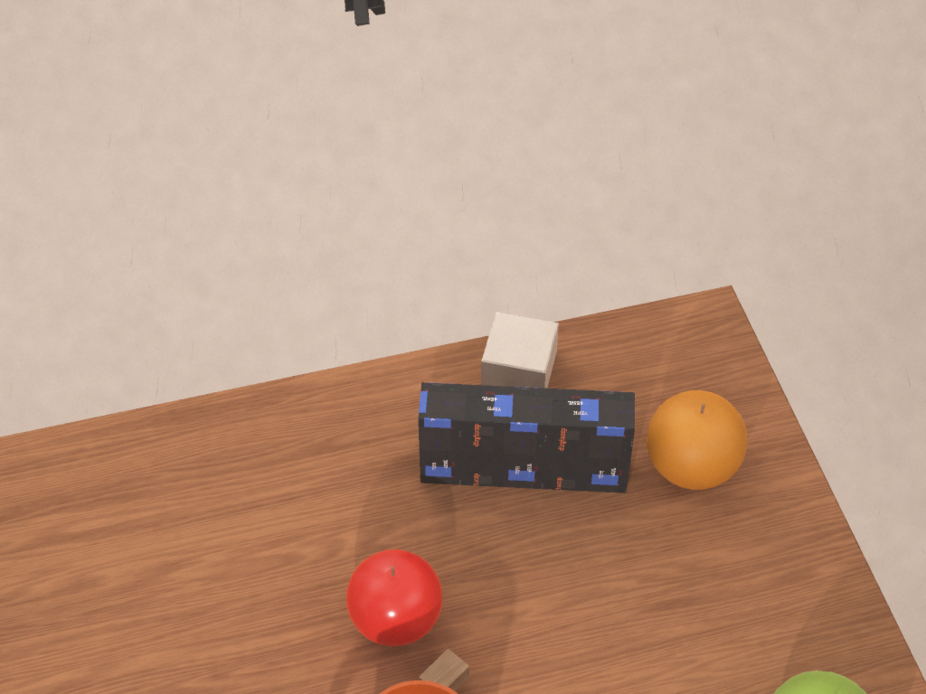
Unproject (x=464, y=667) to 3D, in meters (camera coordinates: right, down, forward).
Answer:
(0.001, 0.239, 1.256)

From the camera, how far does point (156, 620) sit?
4.266ft

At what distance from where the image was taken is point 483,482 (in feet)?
4.507

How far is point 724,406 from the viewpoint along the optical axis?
1.344 metres

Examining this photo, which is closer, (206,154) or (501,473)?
(501,473)

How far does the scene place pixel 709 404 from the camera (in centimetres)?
134.0

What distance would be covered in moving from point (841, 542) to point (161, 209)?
144.3 centimetres

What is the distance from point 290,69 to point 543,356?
1.425 metres

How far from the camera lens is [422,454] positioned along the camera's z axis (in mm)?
1349

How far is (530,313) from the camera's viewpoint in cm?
239.2

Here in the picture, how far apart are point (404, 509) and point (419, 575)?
11.9cm

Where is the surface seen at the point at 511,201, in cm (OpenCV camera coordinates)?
(7.3, -21.8, 253.0)

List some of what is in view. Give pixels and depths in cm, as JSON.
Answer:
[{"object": "box", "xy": [525, 437], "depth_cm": 132.2}]

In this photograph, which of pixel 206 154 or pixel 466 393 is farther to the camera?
pixel 206 154

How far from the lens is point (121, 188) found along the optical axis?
2548mm

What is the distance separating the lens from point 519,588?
1.318 metres

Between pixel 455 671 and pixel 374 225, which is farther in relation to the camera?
pixel 374 225

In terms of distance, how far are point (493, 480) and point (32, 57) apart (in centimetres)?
165.0
